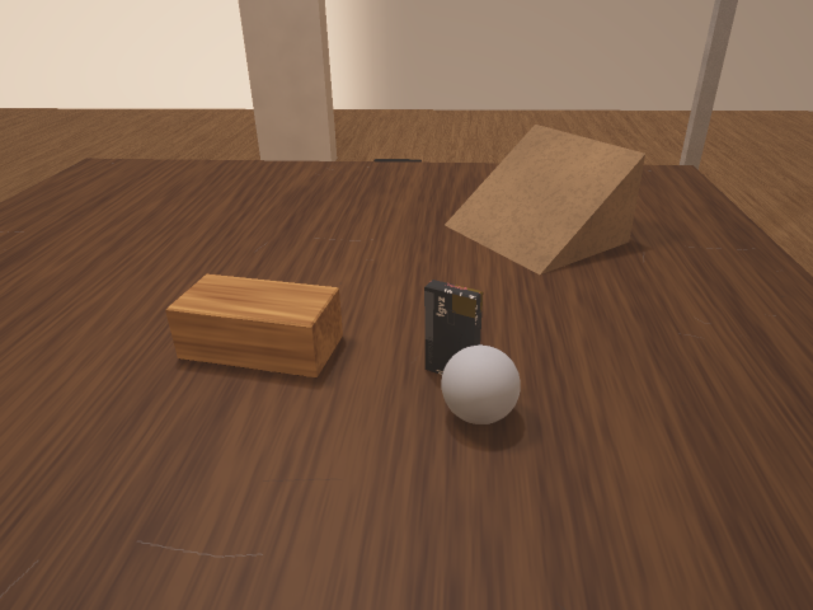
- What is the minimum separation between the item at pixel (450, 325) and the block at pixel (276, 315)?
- 2.2 in
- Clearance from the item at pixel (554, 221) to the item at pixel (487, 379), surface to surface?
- 5.7 in
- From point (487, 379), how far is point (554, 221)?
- 8.5 in
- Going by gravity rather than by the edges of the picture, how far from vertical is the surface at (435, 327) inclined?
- 0 deg
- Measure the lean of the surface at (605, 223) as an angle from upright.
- 0 deg
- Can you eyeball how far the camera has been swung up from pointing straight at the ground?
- 60 deg
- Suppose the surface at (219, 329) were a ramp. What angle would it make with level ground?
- 90 deg
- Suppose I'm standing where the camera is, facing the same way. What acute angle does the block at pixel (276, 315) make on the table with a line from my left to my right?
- 14 deg
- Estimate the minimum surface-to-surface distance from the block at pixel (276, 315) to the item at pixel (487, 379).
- 2.8 in
